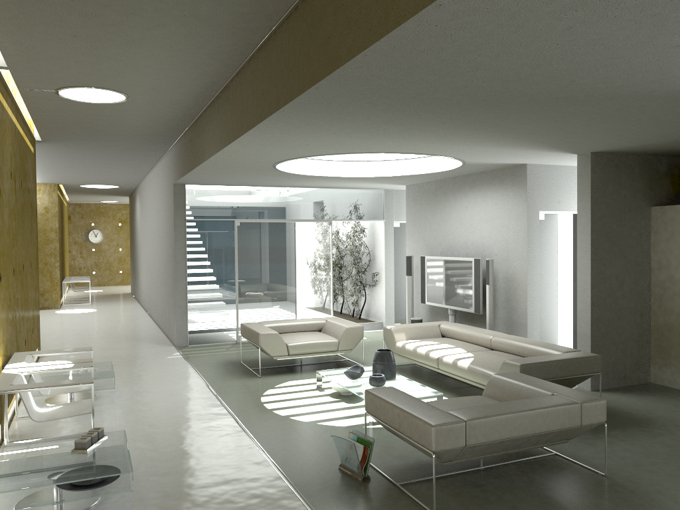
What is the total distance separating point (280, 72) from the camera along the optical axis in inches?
167

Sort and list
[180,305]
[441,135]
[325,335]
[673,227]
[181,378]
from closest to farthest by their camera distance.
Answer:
[441,135], [673,227], [181,378], [325,335], [180,305]

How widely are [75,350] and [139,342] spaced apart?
14.4 feet

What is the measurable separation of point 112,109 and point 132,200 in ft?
40.7

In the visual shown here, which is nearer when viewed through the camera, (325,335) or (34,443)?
(34,443)

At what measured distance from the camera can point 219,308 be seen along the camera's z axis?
10033mm

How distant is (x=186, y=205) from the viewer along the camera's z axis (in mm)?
9787

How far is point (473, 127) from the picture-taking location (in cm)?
508

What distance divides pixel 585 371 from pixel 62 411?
4.78 meters

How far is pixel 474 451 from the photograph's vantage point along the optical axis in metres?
3.92

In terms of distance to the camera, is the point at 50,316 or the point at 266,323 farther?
the point at 50,316

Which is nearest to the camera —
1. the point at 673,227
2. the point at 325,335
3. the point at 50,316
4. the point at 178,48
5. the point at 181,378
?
the point at 178,48

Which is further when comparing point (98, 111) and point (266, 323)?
point (266, 323)

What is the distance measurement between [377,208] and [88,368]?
693 centimetres

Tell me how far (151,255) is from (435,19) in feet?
38.5

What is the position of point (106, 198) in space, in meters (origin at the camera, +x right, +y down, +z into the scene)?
(-8.23, -2.00, 20.76)

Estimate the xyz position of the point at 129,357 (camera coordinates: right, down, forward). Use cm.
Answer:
(-319, 155, 891)

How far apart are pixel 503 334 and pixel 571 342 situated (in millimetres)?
1599

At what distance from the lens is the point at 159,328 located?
11.9 meters

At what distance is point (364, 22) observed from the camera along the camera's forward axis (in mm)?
2959

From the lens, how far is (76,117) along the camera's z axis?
7293mm

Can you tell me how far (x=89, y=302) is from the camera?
1715 centimetres

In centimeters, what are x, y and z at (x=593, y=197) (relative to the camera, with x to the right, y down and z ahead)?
(285, -65, 663)
